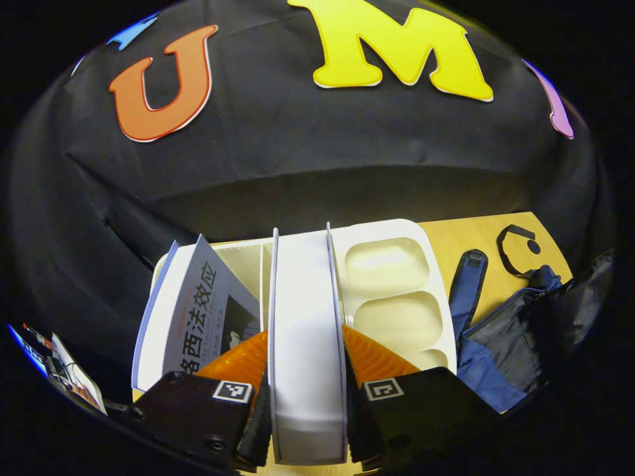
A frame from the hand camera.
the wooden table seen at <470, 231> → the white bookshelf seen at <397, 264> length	36 centimeters
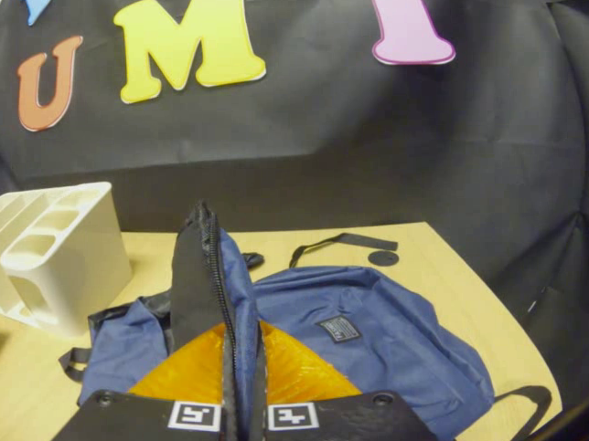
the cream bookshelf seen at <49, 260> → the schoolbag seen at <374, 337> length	38 centimeters
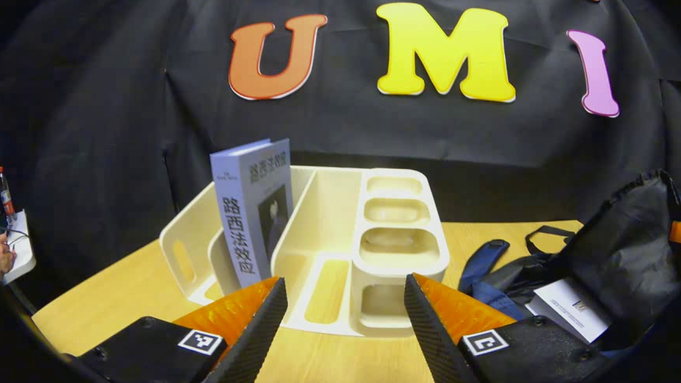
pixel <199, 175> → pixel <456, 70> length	83 centimeters
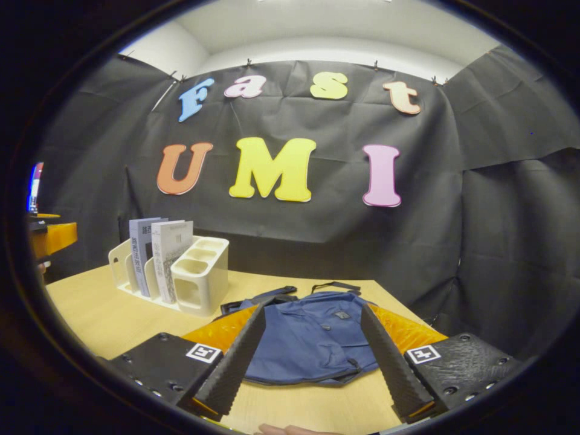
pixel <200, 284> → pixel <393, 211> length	74 centimeters
